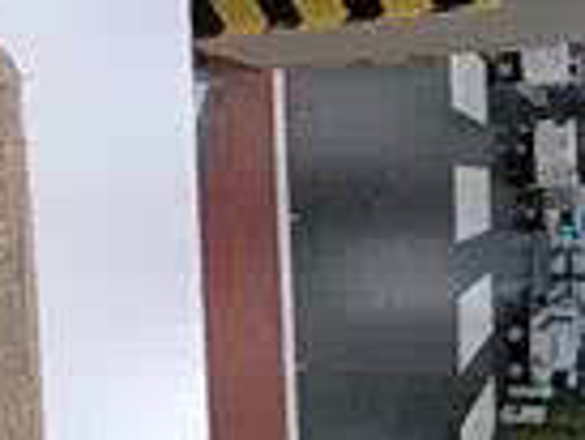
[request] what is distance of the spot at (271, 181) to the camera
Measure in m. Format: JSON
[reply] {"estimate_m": 3.154}
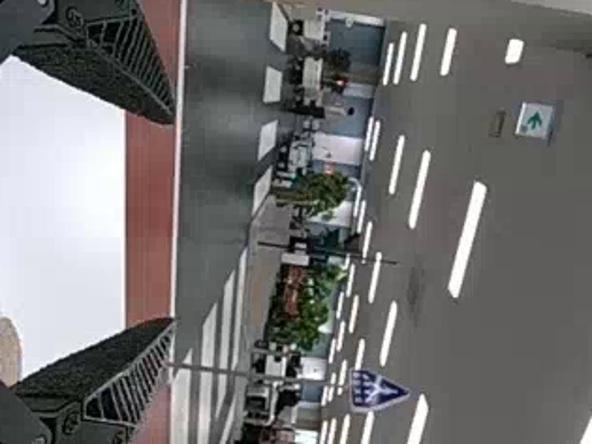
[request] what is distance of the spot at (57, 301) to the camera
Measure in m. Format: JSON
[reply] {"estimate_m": 0.448}
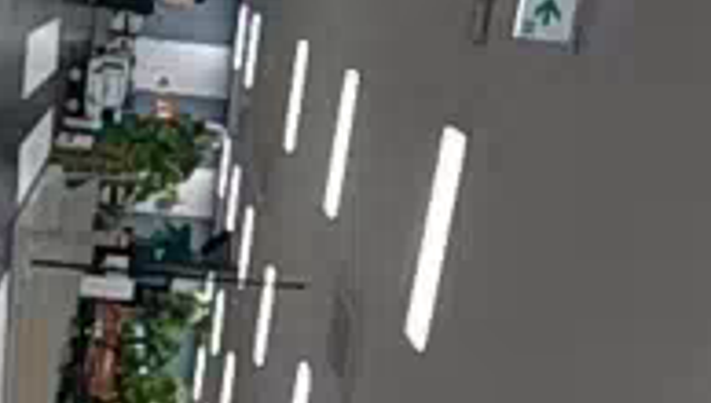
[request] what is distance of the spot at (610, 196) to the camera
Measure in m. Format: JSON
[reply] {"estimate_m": 3.012}
